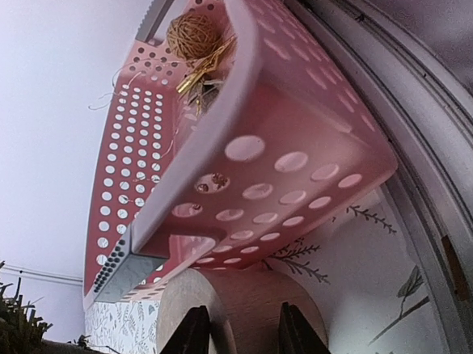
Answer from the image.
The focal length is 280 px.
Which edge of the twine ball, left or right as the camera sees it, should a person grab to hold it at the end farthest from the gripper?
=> left
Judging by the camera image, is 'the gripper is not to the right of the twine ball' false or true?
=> false
